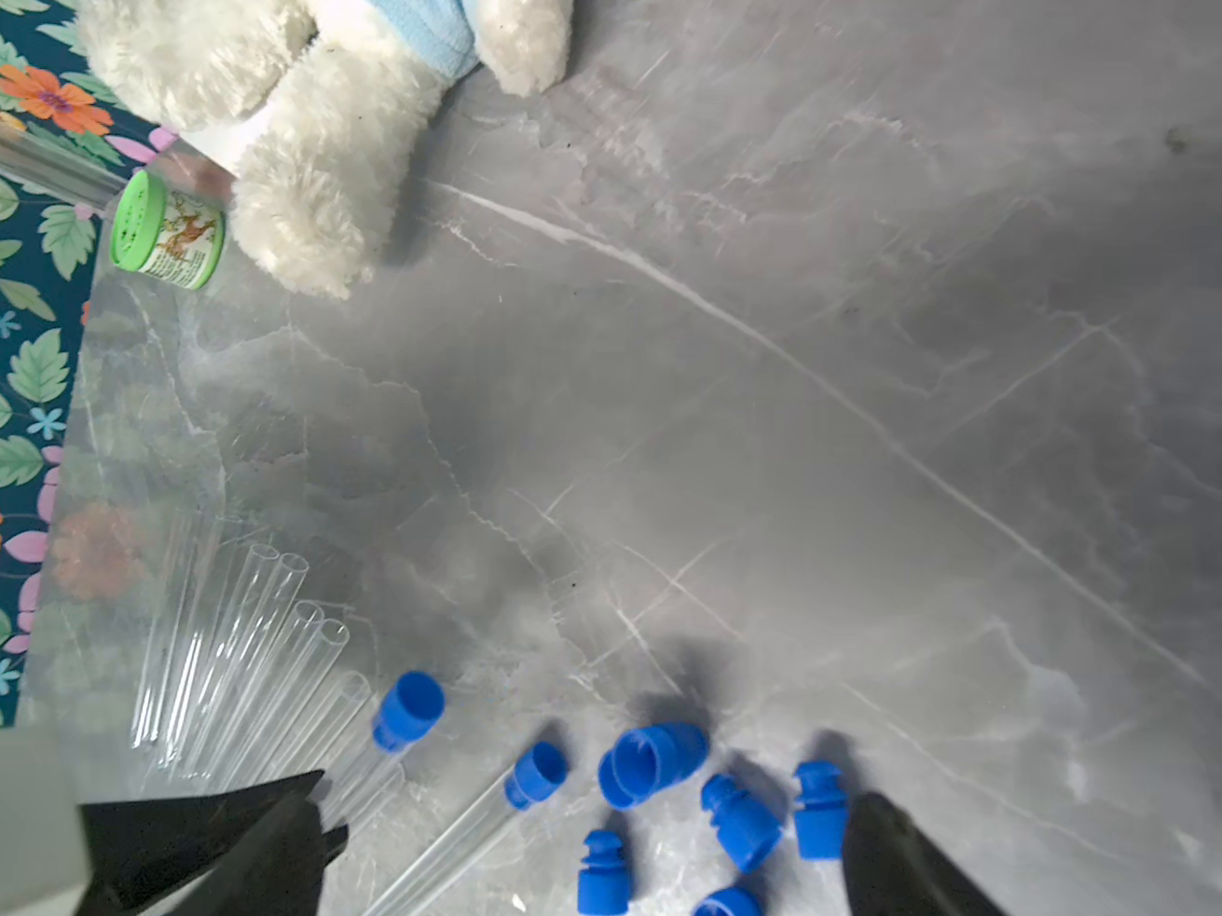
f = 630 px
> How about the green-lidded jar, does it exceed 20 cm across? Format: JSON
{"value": false}
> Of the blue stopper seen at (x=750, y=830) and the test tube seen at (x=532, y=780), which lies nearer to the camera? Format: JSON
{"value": "blue stopper"}
